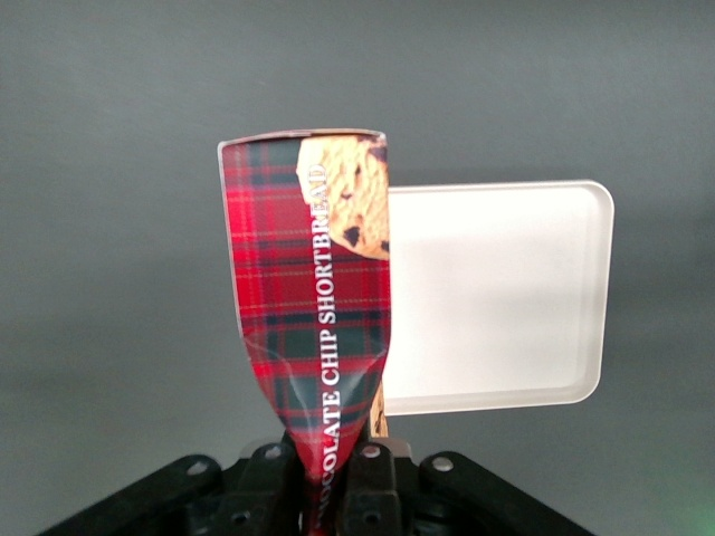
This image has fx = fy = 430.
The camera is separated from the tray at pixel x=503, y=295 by 51.4 cm.
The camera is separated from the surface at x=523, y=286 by 51.3 cm.
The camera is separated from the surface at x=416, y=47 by 45.7 cm.
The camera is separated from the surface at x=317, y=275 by 11.0 cm.
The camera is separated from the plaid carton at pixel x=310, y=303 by 11.2 cm.
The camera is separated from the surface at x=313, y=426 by 11.4 cm.
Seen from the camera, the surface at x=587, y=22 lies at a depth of 46.1 cm.
